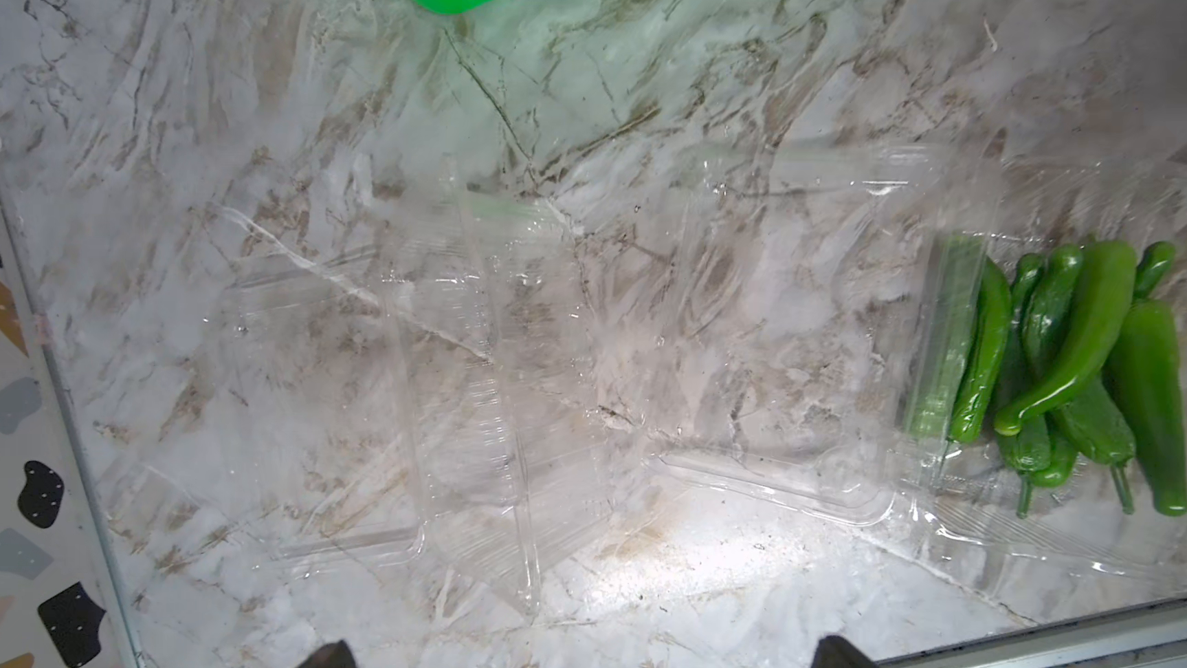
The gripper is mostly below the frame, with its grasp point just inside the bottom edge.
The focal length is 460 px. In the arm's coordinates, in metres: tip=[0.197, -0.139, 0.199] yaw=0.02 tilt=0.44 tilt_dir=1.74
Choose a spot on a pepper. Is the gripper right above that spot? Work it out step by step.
Pepper: pixel (994, 294)
Going straight down, the gripper lands at: (608, 475)
Offset right in the image ≈ 0.207 m
Offset up in the image ≈ 0.097 m
Image right, in the arm's axes = (cos(yaw), sin(yaw)) = (cos(0.02), sin(0.02)) = (1.000, 0.020)
Image up, in the arm's axes = (-sin(yaw), cos(yaw)) = (-0.020, 1.000)
Move = offset right * image right + offset up * image up = 0.207 * (1.000, 0.020) + 0.097 * (-0.020, 1.000) = (0.205, 0.101) m
Goal = tip + move = (0.197, -0.139) + (0.205, 0.101) = (0.402, -0.038) m
Distance to move = sqrt(0.205^2 + 0.101^2) = 0.229 m
Lined up (within 0.02 m)? 0.229 >= 0.02, so no
